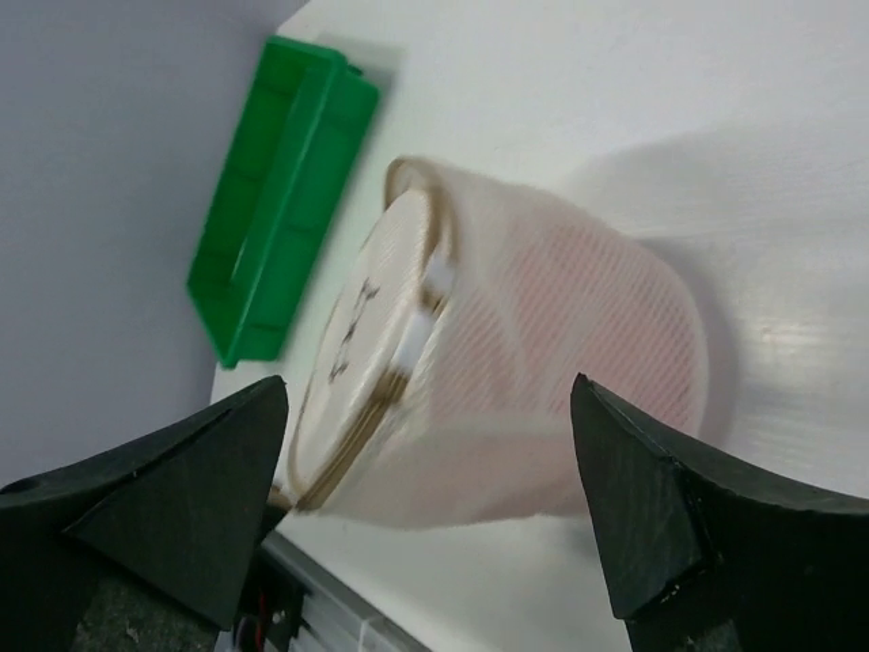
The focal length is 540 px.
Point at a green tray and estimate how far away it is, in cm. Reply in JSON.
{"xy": [258, 204], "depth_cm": 77.2}
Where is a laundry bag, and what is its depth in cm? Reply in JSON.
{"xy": [486, 292], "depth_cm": 20.3}
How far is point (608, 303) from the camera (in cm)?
23.7
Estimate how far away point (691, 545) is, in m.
0.075
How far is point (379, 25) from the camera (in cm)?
59.7
